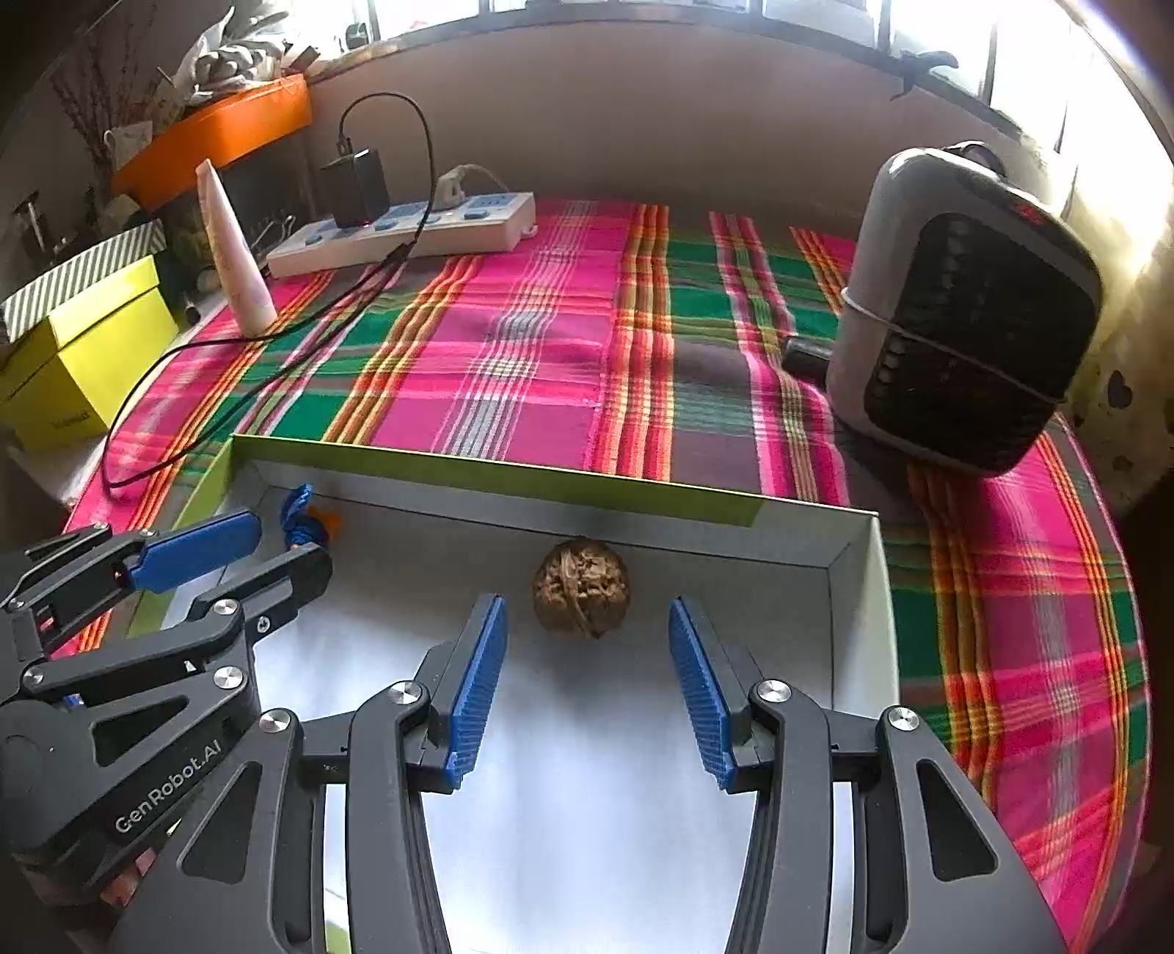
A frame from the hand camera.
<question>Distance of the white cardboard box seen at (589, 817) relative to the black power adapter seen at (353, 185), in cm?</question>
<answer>43.2</answer>
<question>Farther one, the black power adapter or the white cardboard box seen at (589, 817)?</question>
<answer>black power adapter</answer>
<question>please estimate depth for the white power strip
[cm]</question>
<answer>27.6</answer>
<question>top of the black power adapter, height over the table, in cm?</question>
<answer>8.9</answer>
